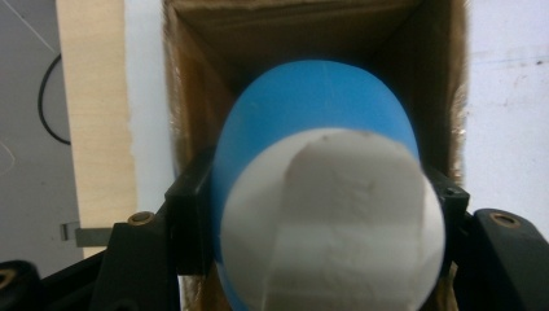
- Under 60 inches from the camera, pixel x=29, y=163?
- Yes.
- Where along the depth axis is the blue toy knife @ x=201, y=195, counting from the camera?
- There isn't a blue toy knife in this view.
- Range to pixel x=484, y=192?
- 9.7 inches.
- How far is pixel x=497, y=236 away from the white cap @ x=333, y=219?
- 1.7 inches.
